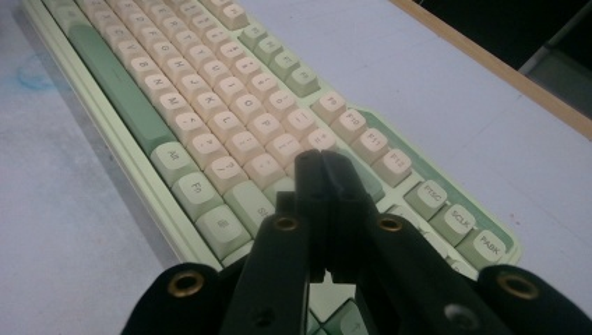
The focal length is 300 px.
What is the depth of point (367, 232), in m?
0.072
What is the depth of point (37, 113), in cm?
18.7
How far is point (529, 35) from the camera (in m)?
1.314
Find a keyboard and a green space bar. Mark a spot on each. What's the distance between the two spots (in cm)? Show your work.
Keyboard: pixel (208, 103), depth ≈ 18.3 cm
Green space bar: pixel (147, 126), depth ≈ 16.6 cm
Gap in the image plane ≈ 3.3 cm
Depth gap = 18.3 - 16.6 = 1.7 cm
Distance = sqrt(gap in the image plane^2 + depth gap^2) = sqrt(3.3^2 + 1.7^2) = 3.7 cm
